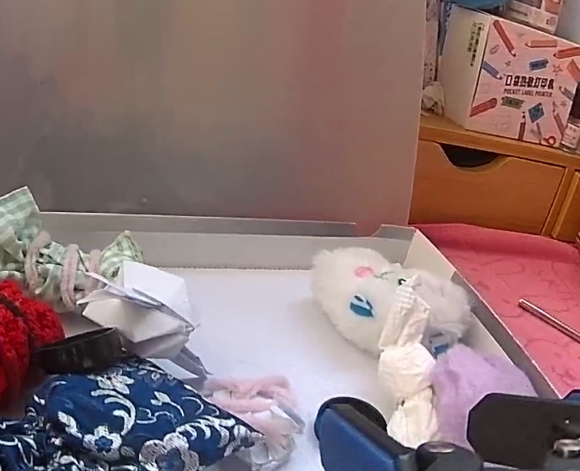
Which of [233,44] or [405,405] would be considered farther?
[233,44]

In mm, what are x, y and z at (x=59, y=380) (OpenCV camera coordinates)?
(-81, 52, 197)

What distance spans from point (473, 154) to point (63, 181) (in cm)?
32.4

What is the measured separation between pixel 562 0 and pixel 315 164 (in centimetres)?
30.8

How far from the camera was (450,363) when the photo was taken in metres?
0.249

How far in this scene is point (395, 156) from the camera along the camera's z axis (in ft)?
1.299

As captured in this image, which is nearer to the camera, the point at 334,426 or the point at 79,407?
the point at 334,426

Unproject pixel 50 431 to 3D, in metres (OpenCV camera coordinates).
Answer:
(-0.077, 0.065, 0.176)

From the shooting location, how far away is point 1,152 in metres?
0.305

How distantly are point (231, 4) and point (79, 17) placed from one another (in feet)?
0.301

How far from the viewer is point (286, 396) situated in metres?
0.253

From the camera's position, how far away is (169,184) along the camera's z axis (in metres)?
0.351

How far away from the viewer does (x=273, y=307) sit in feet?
1.075

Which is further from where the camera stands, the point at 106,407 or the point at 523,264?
the point at 523,264

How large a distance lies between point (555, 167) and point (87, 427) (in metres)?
0.464

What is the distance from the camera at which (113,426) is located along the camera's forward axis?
184 mm

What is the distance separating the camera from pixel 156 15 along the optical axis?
0.330 m

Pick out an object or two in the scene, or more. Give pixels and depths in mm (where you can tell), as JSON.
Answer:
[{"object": "white plush", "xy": [365, 291], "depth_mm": 305}, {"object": "black ring-shaped cap", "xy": [83, 349]}, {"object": "open silver box", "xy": [496, 331], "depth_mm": 313}, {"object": "blue patterned pouch", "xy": [127, 430], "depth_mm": 185}, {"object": "green checked cloth", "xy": [14, 250], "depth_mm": 256}]
